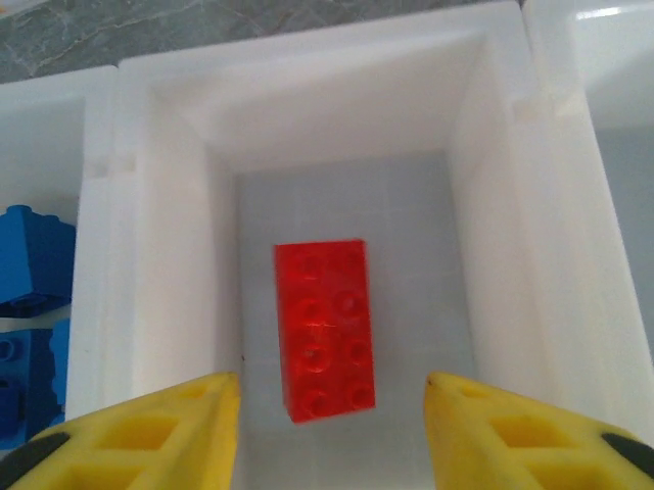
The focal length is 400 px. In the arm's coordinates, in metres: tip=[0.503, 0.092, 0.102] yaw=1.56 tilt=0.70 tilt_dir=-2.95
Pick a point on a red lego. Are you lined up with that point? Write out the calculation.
Red lego: at (321, 326)
Going straight down, the gripper lands at: (351, 376)
Error right in the picture ≈ -0.009 m
Error up in the picture ≈ 0.016 m
Picture right, in the arm's axes = (cos(yaw), sin(yaw)) = (cos(1.56), sin(1.56)) = (0.011, 1.000)
Picture up, in the arm's axes = (-sin(yaw), cos(yaw)) = (-1.000, 0.011)
Move = error right · picture right + error up · picture up = -0.009 · (0.011, 1.000) + 0.016 · (-1.000, 0.011) = (-0.016, -0.009) m
Goal = tip + move = (0.503, 0.092) + (-0.016, -0.009) = (0.487, 0.083) m
Distance to move = √((-0.016)² + (-0.009)²) = 0.018 m
Lined up (within 0.02 m)? 0.018 < 0.02, so yes
